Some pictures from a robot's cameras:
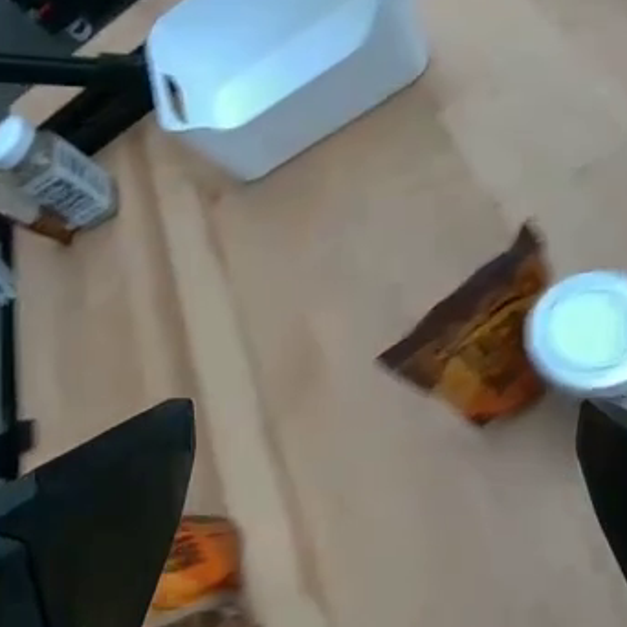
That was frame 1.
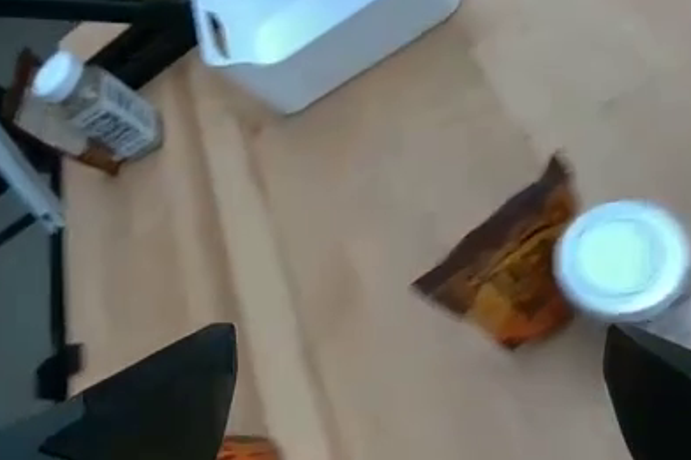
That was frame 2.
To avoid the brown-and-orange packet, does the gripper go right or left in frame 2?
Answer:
left
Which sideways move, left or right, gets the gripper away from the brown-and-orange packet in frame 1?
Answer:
left
